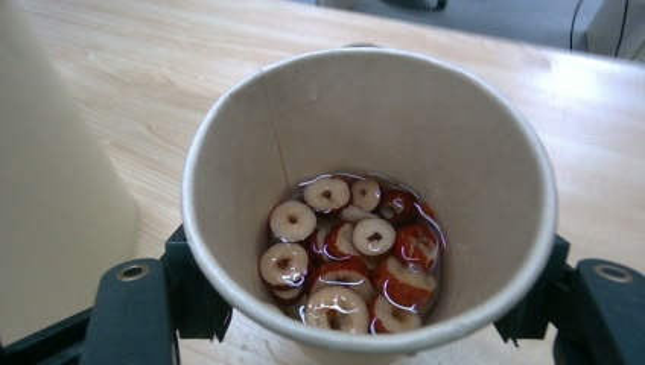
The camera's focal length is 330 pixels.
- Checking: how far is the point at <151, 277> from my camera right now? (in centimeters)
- around 6.3 centimeters
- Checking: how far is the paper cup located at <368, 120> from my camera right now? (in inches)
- around 4.7 inches
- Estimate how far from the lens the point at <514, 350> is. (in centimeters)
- around 14.6 centimeters
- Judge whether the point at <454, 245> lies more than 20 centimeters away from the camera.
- nope
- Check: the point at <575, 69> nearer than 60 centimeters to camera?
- yep
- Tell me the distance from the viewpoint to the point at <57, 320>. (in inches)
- around 5.5 inches
